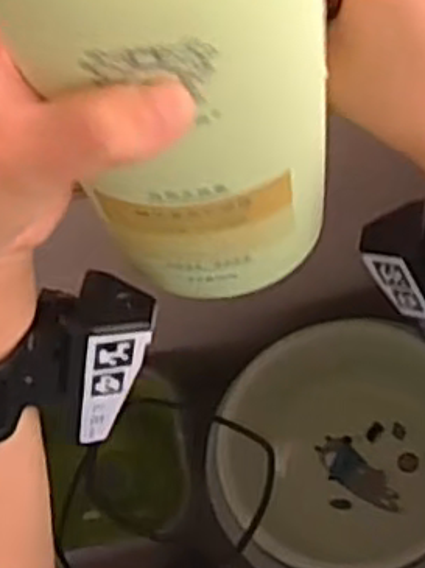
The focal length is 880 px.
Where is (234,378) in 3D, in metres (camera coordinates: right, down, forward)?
(0.030, 0.128, 1.196)

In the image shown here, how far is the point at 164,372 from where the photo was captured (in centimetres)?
130.2

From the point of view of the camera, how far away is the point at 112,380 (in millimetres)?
336

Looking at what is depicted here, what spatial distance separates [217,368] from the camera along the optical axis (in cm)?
120.4

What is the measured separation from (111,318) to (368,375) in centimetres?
89.7

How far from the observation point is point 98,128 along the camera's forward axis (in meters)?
0.213

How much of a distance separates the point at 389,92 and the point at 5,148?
0.127 meters

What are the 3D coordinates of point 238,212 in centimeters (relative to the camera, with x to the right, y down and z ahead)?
(0.9, -2.4, 28.8)

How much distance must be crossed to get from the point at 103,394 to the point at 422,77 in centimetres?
16.4

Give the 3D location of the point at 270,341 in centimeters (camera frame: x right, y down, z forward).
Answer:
(7.8, 7.7, 119.5)

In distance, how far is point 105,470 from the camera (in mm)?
1422

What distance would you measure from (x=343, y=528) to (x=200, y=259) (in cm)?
90.7

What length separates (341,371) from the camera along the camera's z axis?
3.888 ft

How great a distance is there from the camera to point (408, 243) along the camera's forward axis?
1.184ft

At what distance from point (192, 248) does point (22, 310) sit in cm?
6.5

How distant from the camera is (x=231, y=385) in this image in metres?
1.194

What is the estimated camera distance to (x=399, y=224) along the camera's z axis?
14.23 inches
